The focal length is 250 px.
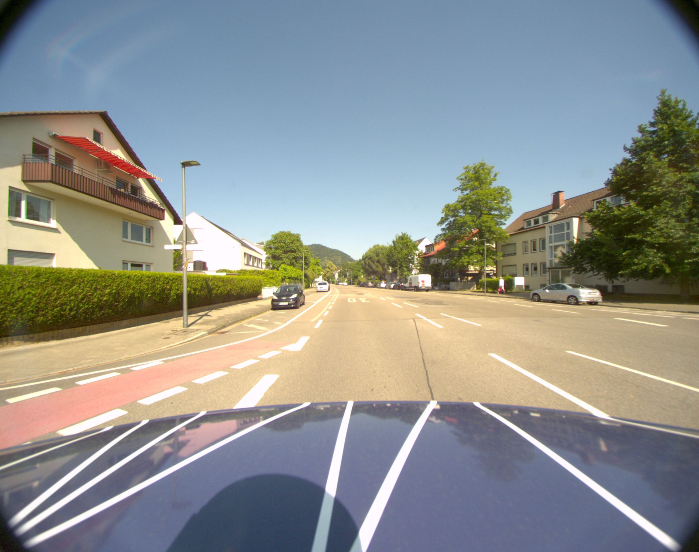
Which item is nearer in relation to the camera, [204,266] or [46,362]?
[46,362]

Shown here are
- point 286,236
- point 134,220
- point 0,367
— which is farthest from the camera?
point 286,236

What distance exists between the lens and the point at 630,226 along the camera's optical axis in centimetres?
1505

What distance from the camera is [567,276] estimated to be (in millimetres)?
26880

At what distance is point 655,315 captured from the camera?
11.3 metres

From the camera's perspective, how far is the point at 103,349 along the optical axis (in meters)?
6.40

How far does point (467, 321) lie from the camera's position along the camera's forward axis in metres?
9.63

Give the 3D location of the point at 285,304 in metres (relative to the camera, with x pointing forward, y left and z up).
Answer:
(14.24, 3.80, -1.51)

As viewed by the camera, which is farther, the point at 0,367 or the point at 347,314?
the point at 347,314

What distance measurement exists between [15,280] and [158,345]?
321 centimetres

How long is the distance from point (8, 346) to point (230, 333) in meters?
4.87

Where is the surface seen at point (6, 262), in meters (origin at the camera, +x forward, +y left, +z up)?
(10.65, 14.93, 0.71)

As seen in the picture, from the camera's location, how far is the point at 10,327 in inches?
224

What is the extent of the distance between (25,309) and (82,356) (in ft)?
5.59

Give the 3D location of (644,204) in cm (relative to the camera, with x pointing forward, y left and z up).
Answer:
(1503, -1795, 451)

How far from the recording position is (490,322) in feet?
30.4

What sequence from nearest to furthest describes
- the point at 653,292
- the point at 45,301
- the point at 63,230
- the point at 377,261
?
1. the point at 45,301
2. the point at 63,230
3. the point at 653,292
4. the point at 377,261

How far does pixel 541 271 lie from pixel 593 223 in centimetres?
1056

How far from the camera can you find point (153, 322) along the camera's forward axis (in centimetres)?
956

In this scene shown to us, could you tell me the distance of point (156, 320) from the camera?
32.0 feet

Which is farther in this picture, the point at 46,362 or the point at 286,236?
the point at 286,236

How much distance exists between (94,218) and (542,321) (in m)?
23.6

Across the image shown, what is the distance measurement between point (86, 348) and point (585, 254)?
93.7 feet
